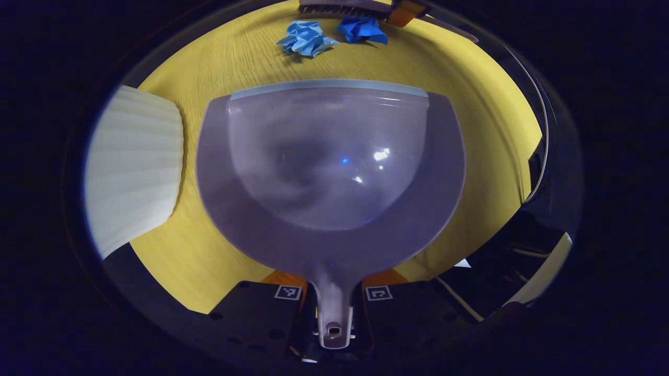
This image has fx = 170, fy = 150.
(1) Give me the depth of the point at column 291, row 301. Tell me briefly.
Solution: I'd say 2.6 inches.
